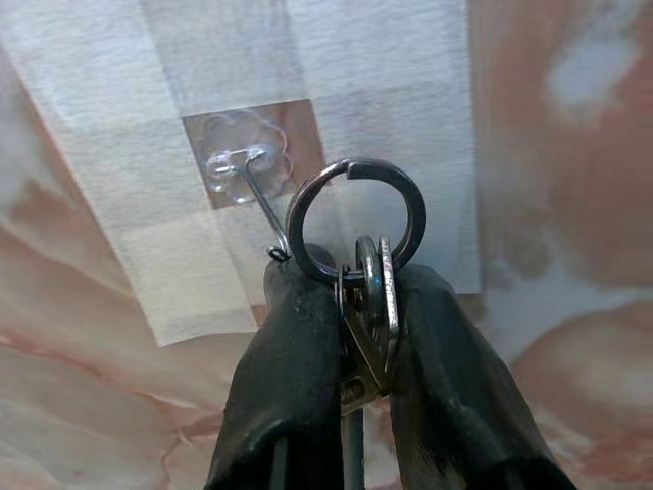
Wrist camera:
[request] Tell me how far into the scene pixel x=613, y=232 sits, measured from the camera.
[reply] Pixel x=613, y=232 sits about 4.0 inches away.
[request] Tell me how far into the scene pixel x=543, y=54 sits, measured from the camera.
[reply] Pixel x=543, y=54 sits about 3.2 inches away.
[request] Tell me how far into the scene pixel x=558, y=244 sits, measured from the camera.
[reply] Pixel x=558, y=244 sits about 4.1 inches away.
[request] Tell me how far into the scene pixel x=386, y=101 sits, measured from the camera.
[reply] Pixel x=386, y=101 sits about 3.4 inches away.
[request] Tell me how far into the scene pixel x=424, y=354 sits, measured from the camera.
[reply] Pixel x=424, y=354 sits about 2.6 inches away.
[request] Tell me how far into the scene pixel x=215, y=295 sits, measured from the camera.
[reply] Pixel x=215, y=295 sits about 4.6 inches away.
